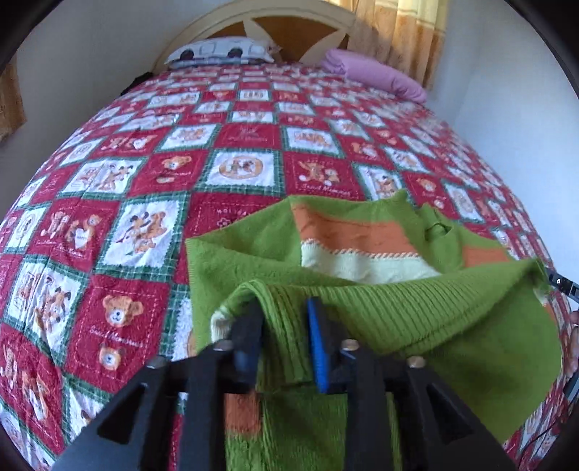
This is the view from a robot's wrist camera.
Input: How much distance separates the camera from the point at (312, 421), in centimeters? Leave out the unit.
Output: 9.3
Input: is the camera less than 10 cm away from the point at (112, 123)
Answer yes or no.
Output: No
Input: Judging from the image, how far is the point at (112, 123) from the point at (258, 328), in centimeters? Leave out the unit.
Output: 56.2
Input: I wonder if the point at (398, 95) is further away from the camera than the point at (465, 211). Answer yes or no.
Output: Yes
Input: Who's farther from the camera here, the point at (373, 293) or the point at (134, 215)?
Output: point at (134, 215)
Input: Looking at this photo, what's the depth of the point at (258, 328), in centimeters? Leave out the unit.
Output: 8.8
